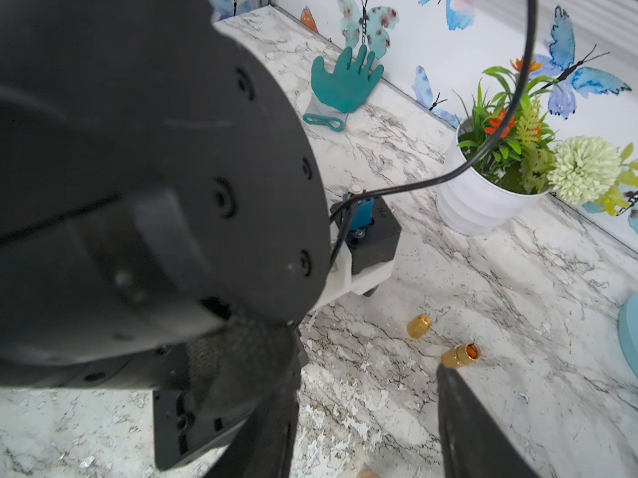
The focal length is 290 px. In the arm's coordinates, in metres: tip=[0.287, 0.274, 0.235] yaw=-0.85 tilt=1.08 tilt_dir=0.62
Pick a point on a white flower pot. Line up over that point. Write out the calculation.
White flower pot: at (475, 206)
Where the gripper would land: (318, 421)
Offset right in the picture: about 0.165 m
Offset up in the picture: about 0.202 m
Picture right, in the arm's axes = (cos(yaw), sin(yaw)) = (cos(-0.85), sin(-0.85)) = (0.660, -0.751)
Picture up, in the arm's axes = (-sin(yaw), cos(yaw)) = (0.751, 0.660)
Move = offset right * picture right + offset up * picture up = 0.165 * (0.660, -0.751) + 0.202 * (0.751, 0.660) = (0.261, 0.009) m
New position = tip + move = (0.287, 0.274) + (0.261, 0.009) = (0.548, 0.283) m
Distance to move = sqrt(0.261^2 + 0.009^2) = 0.261 m
Lined up already (within 0.02 m)? 0.261 >= 0.02, so no
